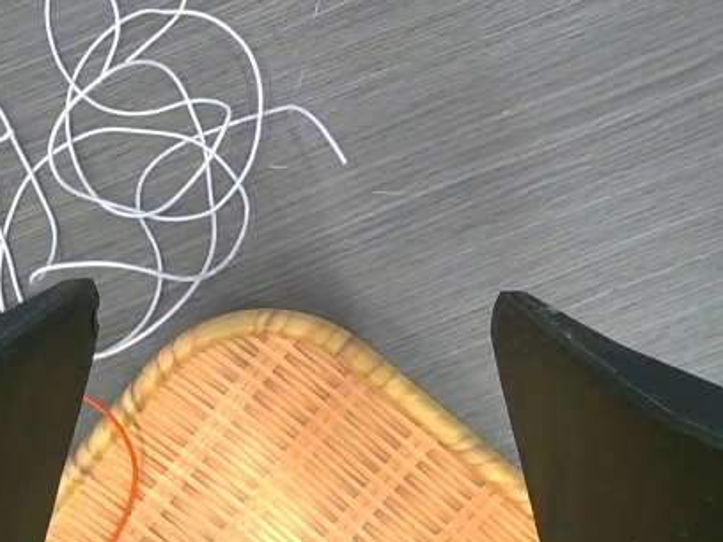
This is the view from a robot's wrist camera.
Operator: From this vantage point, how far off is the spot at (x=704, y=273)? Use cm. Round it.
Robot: 29 cm
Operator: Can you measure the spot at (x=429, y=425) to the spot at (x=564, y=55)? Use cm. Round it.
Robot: 16 cm
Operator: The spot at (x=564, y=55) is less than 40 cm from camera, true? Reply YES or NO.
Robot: YES
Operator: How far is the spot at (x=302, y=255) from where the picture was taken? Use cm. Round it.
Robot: 29 cm
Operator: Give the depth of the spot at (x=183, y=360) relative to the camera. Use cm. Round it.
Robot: 26 cm
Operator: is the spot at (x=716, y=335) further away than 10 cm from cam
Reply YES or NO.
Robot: YES
